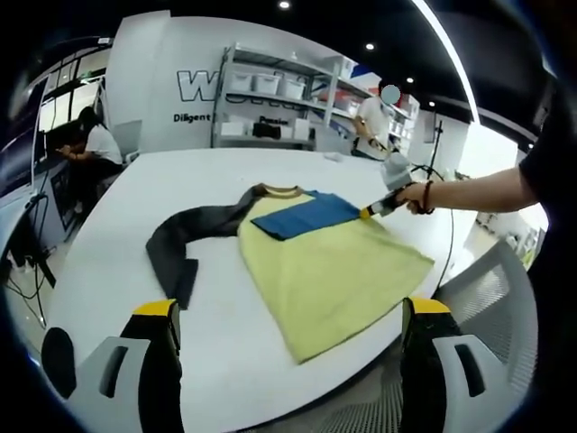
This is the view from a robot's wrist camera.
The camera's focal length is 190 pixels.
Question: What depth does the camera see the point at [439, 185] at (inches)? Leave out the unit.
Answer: 12.3

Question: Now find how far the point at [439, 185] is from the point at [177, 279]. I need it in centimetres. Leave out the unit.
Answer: 50.0

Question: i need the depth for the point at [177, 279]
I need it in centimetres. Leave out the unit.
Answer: 21.7

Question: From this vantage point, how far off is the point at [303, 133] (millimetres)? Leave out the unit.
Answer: 2562

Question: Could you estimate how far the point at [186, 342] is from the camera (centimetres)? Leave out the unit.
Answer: 15.1

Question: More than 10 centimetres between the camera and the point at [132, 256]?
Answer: Yes

